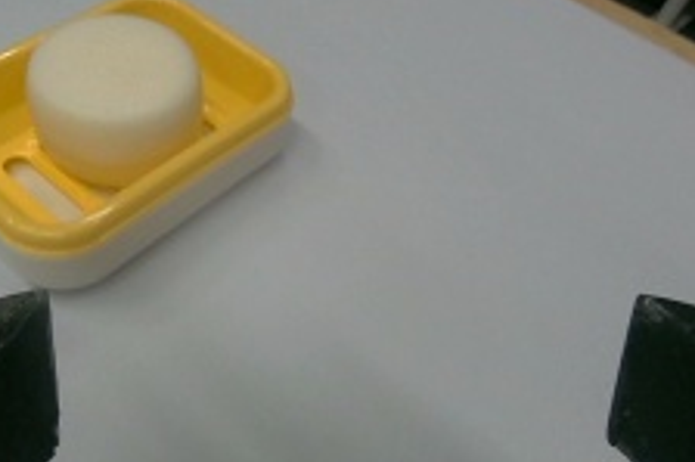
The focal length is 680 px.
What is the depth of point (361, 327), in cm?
24.9
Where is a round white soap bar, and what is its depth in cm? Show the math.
Pixel: (113, 91)
Edge pixels: (29, 100), (200, 100)
Size in pixels = 200 − 29 = 171 px
Physical size ≈ 6.0 cm
Depth = focal length × physical size ÷ size in pixels = 680 × 6.0 ÷ 171 = 23.9 cm
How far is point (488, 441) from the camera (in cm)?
22.9
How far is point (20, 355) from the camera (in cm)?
8.0
